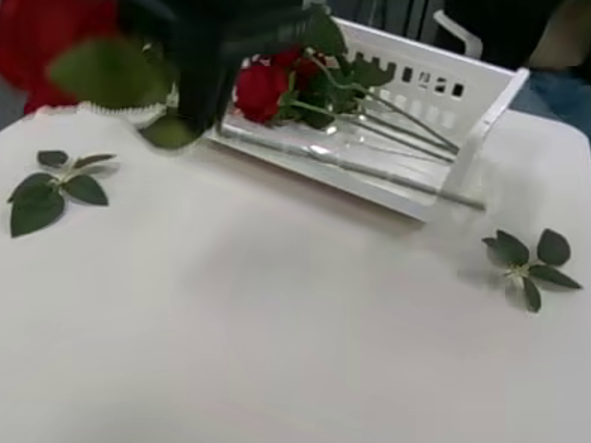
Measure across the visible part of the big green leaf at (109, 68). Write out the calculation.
Real size ~ 3.6 cm
Endpoints: (109, 38), (109, 108)
Apparent size = 108 - 38 = 70 px
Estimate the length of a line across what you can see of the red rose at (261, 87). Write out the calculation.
Real size ~ 7.5 cm
Endpoints: (248, 119), (271, 63)
Apparent size = sqrt((271 - 248)**2 + (119 - 63)**2) = 61 px
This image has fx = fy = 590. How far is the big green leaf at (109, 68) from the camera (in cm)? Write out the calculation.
Depth = focal length * real size / apparent size = 590 * 3.6 / 70 = 30.3 cm
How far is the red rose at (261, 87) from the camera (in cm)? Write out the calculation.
Depth = focal length * real size / apparent size = 590 * 7.5 / 61 = 72.5 cm
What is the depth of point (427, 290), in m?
0.581
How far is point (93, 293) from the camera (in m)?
0.514
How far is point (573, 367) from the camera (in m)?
0.531
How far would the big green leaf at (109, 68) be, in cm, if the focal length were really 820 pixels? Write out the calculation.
Depth = focal length * real size / apparent size = 820 * 3.6 / 70 = 42.2 cm
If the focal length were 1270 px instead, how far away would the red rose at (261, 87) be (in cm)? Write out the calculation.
Depth = focal length * real size / apparent size = 1270 * 7.5 / 61 = 156.1 cm
